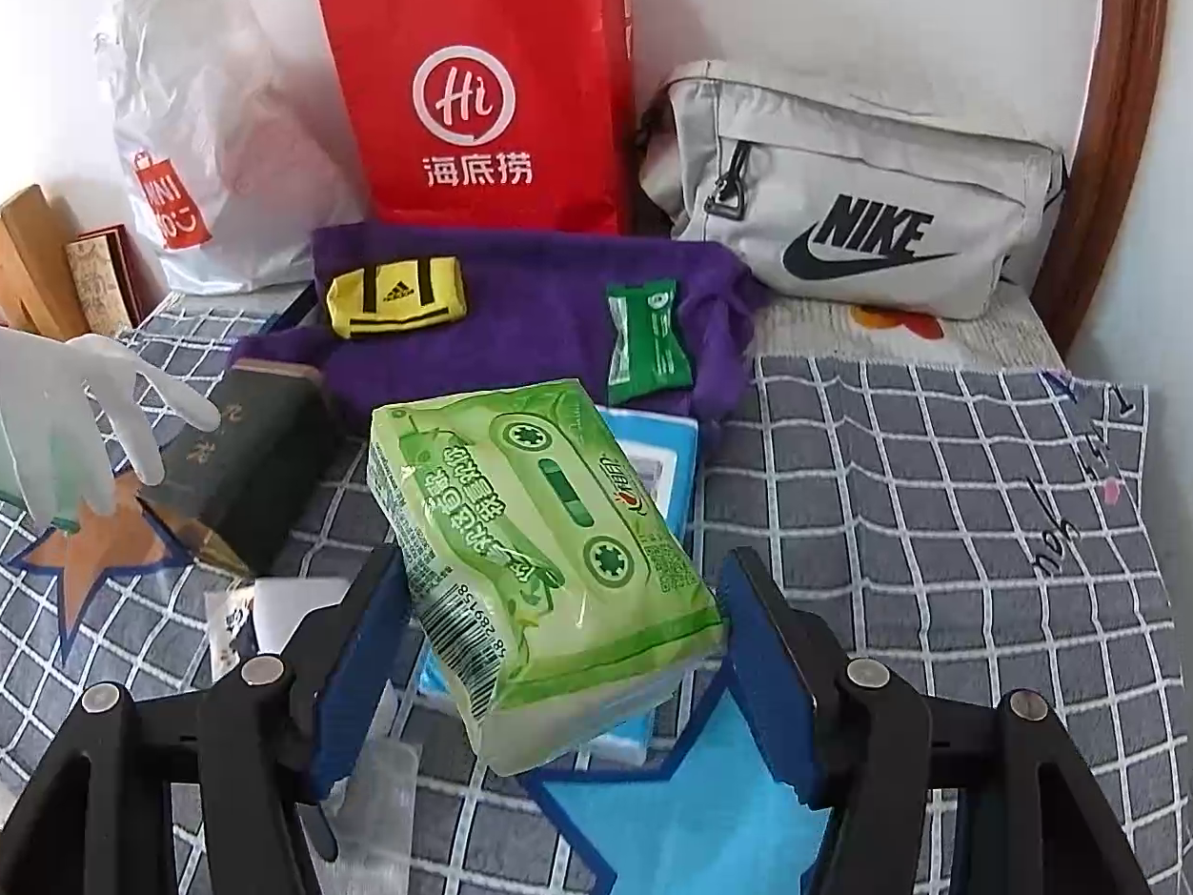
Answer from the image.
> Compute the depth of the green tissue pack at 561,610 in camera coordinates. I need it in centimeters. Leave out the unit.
9.3
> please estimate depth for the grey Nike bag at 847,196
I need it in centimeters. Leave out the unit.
37.7
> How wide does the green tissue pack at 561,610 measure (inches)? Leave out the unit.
2.0
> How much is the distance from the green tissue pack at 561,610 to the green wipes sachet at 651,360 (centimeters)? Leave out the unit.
30.3
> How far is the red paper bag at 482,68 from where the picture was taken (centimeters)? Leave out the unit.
38.5
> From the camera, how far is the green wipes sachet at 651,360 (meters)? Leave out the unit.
0.385
